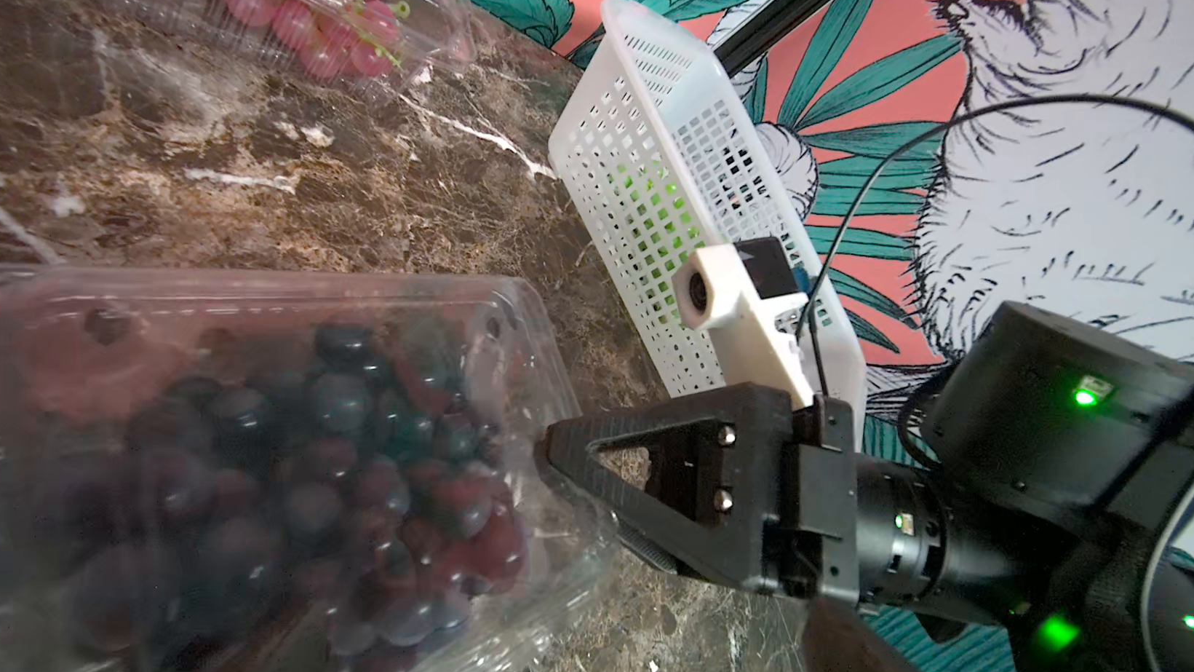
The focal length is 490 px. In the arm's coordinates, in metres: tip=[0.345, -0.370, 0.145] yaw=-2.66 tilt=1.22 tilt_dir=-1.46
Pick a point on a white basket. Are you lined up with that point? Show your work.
White basket: at (656, 153)
Spot straight below the gripper: (302, 657)
Offset right in the picture ≈ 0.106 m
Offset up in the picture ≈ 0.259 m
Picture right, in the arm's axes = (cos(yaw), sin(yaw)) = (cos(-2.66), sin(-2.66)) = (-0.886, -0.463)
Picture up, in the arm's axes = (-sin(yaw), cos(yaw)) = (0.463, -0.886)
Move = offset right · picture right + offset up · picture up = 0.106 · (-0.886, -0.463) + 0.259 · (0.463, -0.886) = (0.026, -0.279) m
New position = tip + move = (0.345, -0.370) + (0.026, -0.279) = (0.371, -0.649) m
Distance to move = √(0.026² + (-0.279)²) = 0.280 m
Lined up (within 0.02 m)? 0.280 ≥ 0.02, so no
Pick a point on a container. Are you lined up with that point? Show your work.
Container: at (341, 2)
Spot straight below the gripper: (302, 657)
Offset right in the picture ≈ -0.074 m, after correcting for the viewing angle (in raw pixels, the point is right of the landing spot)
Offset up in the picture ≈ 0.226 m
Picture right, in the arm's axes = (cos(yaw), sin(yaw)) = (cos(-2.66), sin(-2.66)) = (-0.886, -0.463)
Picture up, in the arm's axes = (-sin(yaw), cos(yaw)) = (0.463, -0.886)
Move = offset right · picture right + offset up · picture up = -0.074 · (-0.886, -0.463) + 0.226 · (0.463, -0.886) = (0.170, -0.166) m
New position = tip + move = (0.345, -0.370) + (0.170, -0.166) = (0.515, -0.536) m
Distance to move = √(0.170² + (-0.166)²) = 0.238 m
Lined up (within 0.02 m)? 0.238 ≥ 0.02, so no
